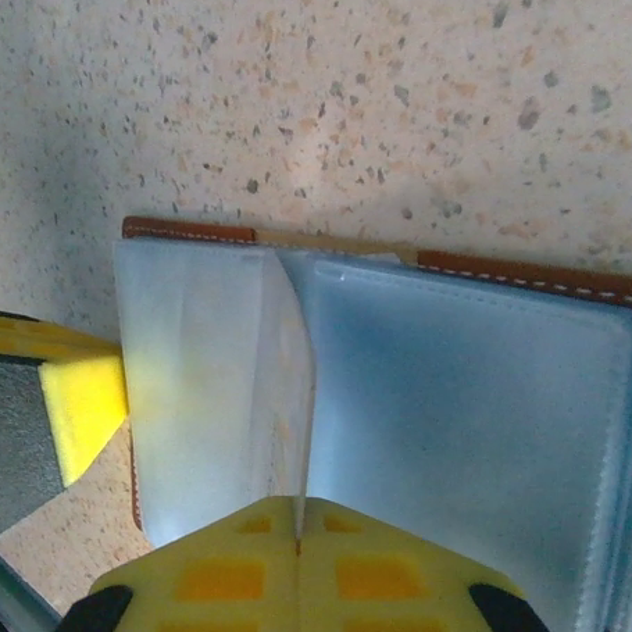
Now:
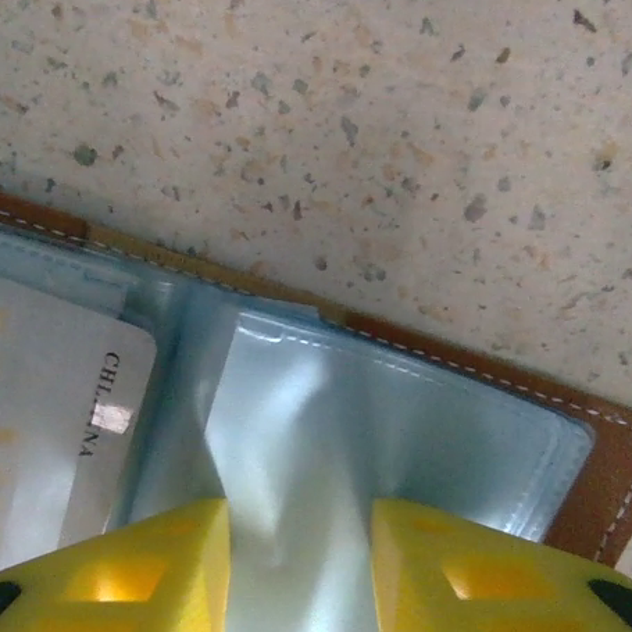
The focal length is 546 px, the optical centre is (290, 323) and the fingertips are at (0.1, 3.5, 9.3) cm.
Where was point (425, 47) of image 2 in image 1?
out of view
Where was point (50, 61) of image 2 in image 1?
[227, 134]
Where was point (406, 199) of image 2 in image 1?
[461, 132]
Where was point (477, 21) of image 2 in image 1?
out of view
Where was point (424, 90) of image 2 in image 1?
[451, 33]
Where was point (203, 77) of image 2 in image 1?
[302, 103]
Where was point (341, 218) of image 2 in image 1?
[413, 170]
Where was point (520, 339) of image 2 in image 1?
[620, 235]
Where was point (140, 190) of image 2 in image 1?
[284, 198]
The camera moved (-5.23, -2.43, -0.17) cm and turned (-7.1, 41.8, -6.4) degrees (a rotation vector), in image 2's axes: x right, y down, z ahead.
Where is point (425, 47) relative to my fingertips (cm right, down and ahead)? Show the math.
In image 1: out of view, so can't triangulate
Estimated depth ≈ 8.1 cm
Right of the camera = (x − centre x) × depth / focal length = (425 − 290) × 8.1 / 546 = 2.0 cm
Down from the camera = (y − centre y) × depth / focal length = (47 − 323) × 8.1 / 546 = -4.1 cm
Offset = (right, down, depth) − fingertips = (2.0, -4.1, 8.1) − (0.1, 3.5, 9.3) = (1.9, -7.6, -1.2) cm
Would closing now pinch that exact spot? no
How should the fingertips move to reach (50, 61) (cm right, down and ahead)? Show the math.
In image 1: (227, 134)
Lens distortion: small
Corrected for the turn = (227, 134) rotated by (7.1, -41.8, 6.4) degrees = (-304, -106)
Disparity in x = -304 − 50 = -354 px
Pixels from centre = -304 − 290 = -594 px
Depth = (focal length × move right − pixels from centre × move ahead) / disparity = (546 × (-5.23) − (-594) × (-0.17)) / (-354) = (-2855.58 − 100.98) / (-354) = -2956.56 / (-354) = 8.4 cm
Right of the camera = (x − centre x) × depth / focal length = (50 − 290) × 8.4 / 546 = -3.7 cm
Down from the camera = (y − centre y) × depth / focal length = (61 − 323) × 8.4 / 546 = -4.0 cm
Offset = (right, down, depth) − fingertips = (-3.7, -4.0, 8.4) − (0.1, 3.5, 9.3) = (-3.8, -7.5, -0.9) cm
Would closing now pinch that exact spot? no
